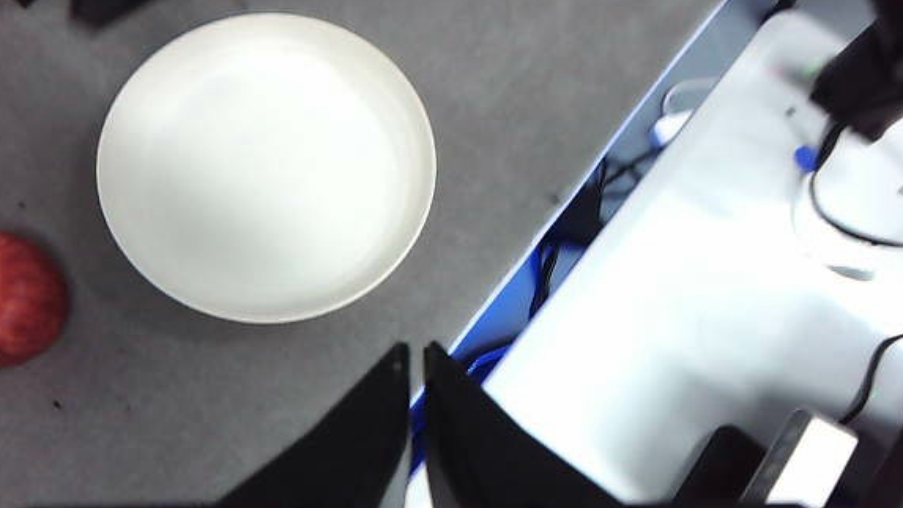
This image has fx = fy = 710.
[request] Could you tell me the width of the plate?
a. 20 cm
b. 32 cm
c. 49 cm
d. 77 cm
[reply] a.
